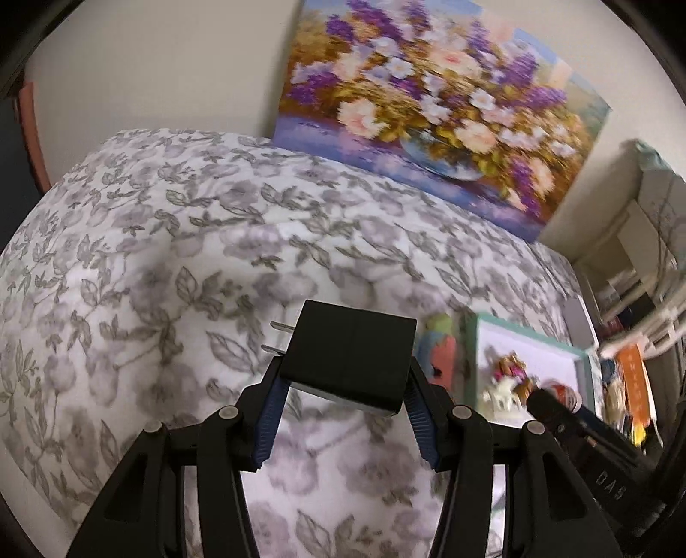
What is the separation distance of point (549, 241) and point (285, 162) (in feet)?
2.173

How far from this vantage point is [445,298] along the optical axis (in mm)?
324

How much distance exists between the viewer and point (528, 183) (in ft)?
1.262

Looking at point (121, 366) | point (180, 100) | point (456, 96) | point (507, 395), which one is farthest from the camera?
point (180, 100)

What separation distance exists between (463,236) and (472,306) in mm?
137

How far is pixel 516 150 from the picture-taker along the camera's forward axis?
1.147 ft

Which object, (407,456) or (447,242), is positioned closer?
(407,456)

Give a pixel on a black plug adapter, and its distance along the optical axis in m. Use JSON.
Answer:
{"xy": [350, 361], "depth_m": 0.099}

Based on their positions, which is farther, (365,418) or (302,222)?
(302,222)

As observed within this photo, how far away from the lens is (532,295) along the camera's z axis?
38.2cm

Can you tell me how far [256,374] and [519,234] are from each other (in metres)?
0.557

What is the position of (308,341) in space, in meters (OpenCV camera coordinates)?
(-0.014, 0.018, 0.105)

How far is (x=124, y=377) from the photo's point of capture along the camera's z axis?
0.185 m

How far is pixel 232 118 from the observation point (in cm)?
43.0

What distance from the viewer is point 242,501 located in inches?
1.77

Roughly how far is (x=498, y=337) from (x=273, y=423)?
1.076ft

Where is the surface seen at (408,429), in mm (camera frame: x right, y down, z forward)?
(65, 130, 229)

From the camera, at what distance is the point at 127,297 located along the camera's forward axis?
22.6 cm
